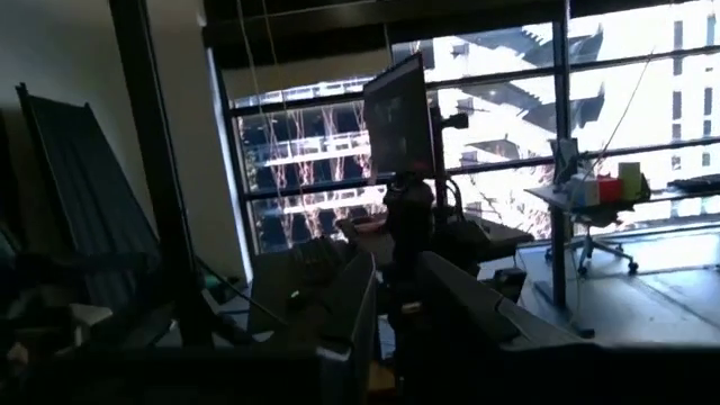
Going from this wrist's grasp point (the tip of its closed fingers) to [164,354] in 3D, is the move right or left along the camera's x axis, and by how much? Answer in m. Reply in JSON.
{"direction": "left", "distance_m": 0.029}

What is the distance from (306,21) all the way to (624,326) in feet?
10.813

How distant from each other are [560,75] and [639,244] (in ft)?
5.586

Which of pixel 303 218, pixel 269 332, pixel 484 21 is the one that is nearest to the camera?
pixel 269 332

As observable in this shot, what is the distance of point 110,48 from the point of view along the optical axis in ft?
10.020

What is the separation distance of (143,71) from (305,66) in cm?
303.6

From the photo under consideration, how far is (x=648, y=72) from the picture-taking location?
3.221 metres

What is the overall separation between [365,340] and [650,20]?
422.2 cm

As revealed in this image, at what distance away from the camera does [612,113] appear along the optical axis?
3.303 metres

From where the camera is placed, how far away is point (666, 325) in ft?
6.983

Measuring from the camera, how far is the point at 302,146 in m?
3.495

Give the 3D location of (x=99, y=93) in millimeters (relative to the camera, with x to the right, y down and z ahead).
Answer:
(-2121, -855, 2844)

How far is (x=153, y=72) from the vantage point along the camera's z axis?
49.3 centimetres

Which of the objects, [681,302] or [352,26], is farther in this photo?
[352,26]

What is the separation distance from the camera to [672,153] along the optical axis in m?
3.341

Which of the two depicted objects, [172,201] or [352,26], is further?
[352,26]

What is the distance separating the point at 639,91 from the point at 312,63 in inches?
117.37

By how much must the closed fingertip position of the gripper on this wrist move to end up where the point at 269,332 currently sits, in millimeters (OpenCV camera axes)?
(-225, 268, 686)

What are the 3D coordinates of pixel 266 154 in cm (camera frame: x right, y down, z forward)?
(-98.9, -46.1, 354.8)

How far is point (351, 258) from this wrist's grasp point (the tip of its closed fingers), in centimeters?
101.6

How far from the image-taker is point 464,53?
3.223 metres

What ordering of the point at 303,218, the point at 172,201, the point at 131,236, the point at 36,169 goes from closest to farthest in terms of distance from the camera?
the point at 172,201 → the point at 36,169 → the point at 131,236 → the point at 303,218

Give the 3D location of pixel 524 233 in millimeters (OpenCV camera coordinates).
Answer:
(438, 88, 1009)

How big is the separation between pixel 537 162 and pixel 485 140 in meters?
0.530

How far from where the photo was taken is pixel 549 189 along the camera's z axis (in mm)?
2484

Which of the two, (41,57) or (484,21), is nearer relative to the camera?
(41,57)

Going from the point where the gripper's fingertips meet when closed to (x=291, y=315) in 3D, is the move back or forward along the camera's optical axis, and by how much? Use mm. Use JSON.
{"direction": "forward", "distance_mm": 730}
